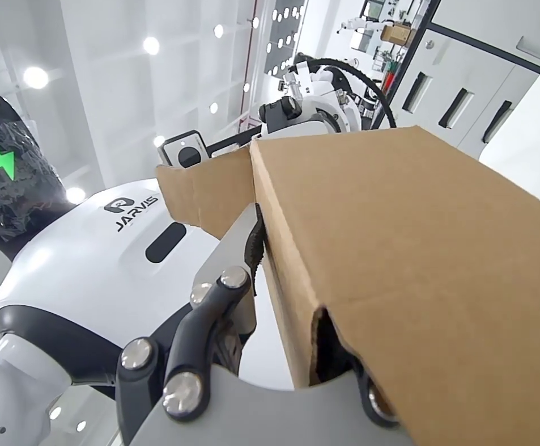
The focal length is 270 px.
Prompt: What's nearer the camera in this picture, the carton at pixel 421,261 or pixel 162,251?
Response: The carton at pixel 421,261.

Prompt: In terms of distance from the camera, does pixel 86,415 exceed pixel 93,209? Write 1 for yes and 0 for no.
Response: 1

Prompt: Depth estimate for pixel 162,11, please. I need it in cm.
Response: 405.9 cm.

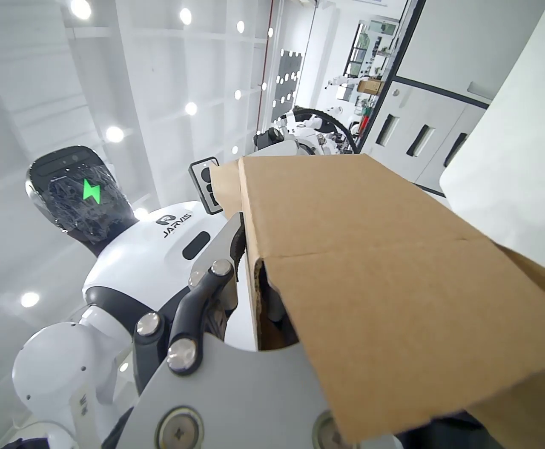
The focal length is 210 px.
Prompt: What's nearer the camera in this picture, pixel 133,171 or pixel 434,142?
Response: Pixel 434,142.

Prompt: In terms of distance from the camera, does pixel 178,369 exceed pixel 368,17? Write 1 for yes and 0 for no.
Response: 0

Prompt: Depth estimate for the carton at pixel 374,255, please. I need it in cm.
Response: 7.3 cm.

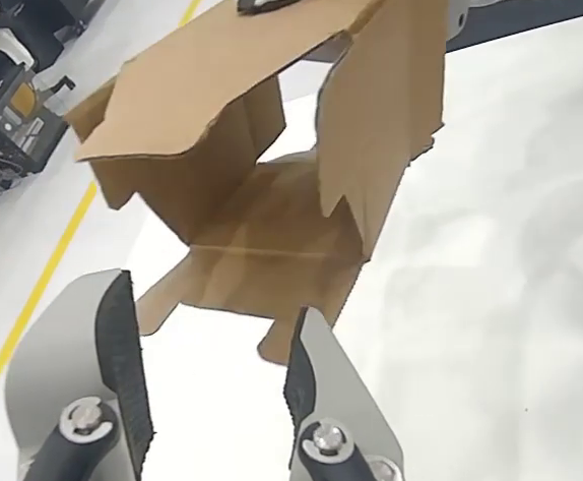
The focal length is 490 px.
Prompt: What's nearer the camera in this picture, pixel 383,14 or pixel 475,232?
Response: Pixel 383,14.

Prompt: In terms of distance from the camera, does pixel 331,296 exceed pixel 544,480? Write 1 for yes and 0 for no.
Response: 0

Prompt: Depth estimate for pixel 146,271, please. I need it in cm.
Response: 62.2 cm.

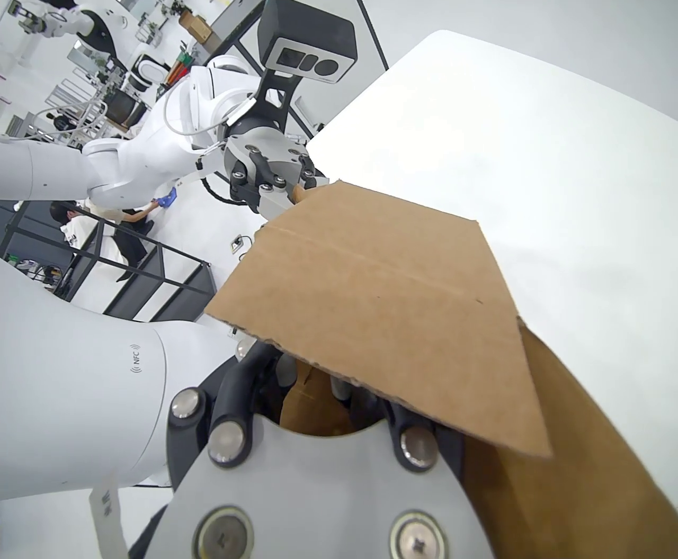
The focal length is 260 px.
Prompt: What's nearer the camera in this picture, pixel 426,169 or pixel 61,435?
Response: Pixel 61,435.

Prompt: In terms of distance from the camera, does pixel 356,361 exceed pixel 100,287? Write 1 for yes and 0 for no.
Response: 0

Prompt: Depth estimate for pixel 118,199, please. I need it in cm.
Response: 43.3 cm.

